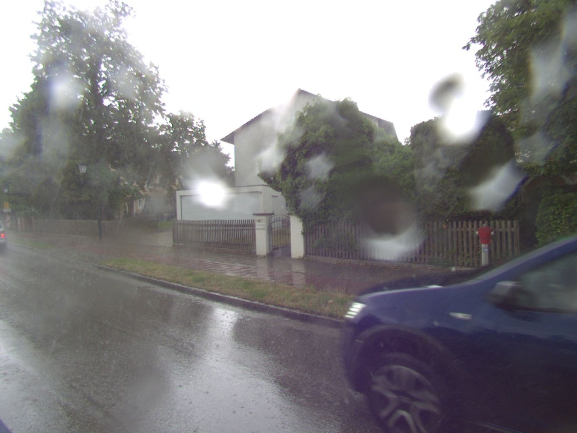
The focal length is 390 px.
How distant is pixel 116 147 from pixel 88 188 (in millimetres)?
4728

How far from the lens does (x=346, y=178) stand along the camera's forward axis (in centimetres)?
1034

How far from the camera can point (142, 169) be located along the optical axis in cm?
2769

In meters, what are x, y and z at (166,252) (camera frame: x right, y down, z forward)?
(-4.68, 1.33, 15.22)

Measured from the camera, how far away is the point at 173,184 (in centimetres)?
2783

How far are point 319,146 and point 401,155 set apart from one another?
2.23 metres

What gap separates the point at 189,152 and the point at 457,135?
73.7 feet

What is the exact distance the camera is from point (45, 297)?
7833 mm

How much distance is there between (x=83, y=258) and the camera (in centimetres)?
1490

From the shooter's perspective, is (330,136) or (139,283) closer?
(139,283)

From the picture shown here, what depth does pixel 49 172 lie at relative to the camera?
25988mm

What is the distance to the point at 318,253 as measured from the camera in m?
11.2

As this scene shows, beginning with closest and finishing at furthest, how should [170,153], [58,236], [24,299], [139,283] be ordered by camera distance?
[24,299], [139,283], [170,153], [58,236]

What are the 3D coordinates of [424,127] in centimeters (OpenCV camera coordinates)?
(300, -190, 863)

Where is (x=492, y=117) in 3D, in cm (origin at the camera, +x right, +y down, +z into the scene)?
(410, -193, 787)

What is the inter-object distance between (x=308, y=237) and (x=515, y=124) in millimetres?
5784

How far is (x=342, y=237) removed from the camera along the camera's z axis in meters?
10.5

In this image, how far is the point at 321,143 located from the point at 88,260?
9697 millimetres

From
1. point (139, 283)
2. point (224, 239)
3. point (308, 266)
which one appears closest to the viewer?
point (139, 283)

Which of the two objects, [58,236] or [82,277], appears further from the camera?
[58,236]

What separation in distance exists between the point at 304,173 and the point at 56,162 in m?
20.9

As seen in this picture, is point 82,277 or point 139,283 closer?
point 139,283

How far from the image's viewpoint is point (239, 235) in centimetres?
1341
